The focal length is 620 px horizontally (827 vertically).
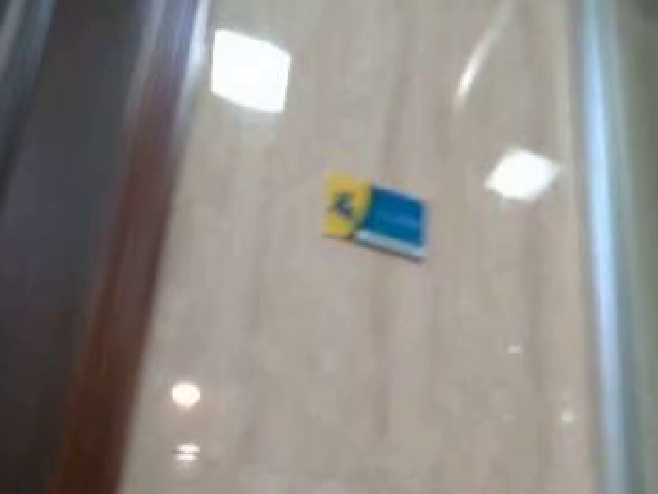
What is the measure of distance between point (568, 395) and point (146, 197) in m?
0.499

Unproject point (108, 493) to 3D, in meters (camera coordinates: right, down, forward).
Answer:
(-0.181, 0.153, 0.524)

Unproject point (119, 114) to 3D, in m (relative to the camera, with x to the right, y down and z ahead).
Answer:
(-0.218, -0.104, 0.703)

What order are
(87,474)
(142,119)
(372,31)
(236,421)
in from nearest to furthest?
(87,474)
(236,421)
(142,119)
(372,31)

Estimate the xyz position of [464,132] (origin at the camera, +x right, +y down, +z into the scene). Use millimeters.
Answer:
(178, -112, 800)

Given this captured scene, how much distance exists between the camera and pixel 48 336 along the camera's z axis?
0.638 metres

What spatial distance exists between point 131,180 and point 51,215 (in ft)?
0.315

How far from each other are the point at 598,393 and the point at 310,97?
1.438 feet

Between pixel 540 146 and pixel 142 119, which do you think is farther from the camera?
pixel 540 146

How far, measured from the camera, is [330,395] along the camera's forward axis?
24.51 inches

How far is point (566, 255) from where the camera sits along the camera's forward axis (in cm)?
78.2

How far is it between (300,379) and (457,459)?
0.179 m

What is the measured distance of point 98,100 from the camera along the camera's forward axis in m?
0.709

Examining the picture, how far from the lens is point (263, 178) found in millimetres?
691

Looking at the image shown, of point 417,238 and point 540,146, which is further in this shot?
point 540,146

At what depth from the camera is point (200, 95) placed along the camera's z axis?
2.317 feet

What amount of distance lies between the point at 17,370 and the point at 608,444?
63.2cm

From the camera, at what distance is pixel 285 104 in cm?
73.4

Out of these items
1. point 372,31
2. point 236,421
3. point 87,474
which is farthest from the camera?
point 372,31

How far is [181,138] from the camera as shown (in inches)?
26.61

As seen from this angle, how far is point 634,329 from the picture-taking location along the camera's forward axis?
0.705 m

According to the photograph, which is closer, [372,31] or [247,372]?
[247,372]

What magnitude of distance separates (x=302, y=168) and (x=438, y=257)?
174 millimetres
